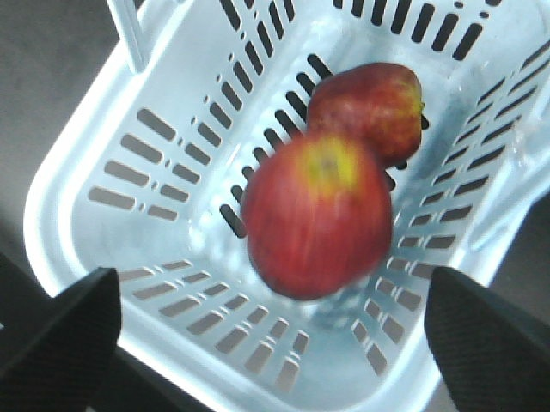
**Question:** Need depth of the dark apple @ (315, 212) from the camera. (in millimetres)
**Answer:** about 201 millimetres

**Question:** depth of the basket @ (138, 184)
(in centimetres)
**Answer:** about 24.8 centimetres

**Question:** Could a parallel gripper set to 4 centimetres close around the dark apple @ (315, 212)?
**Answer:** no

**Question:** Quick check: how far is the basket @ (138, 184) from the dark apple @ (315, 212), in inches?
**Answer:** about 4.3 inches

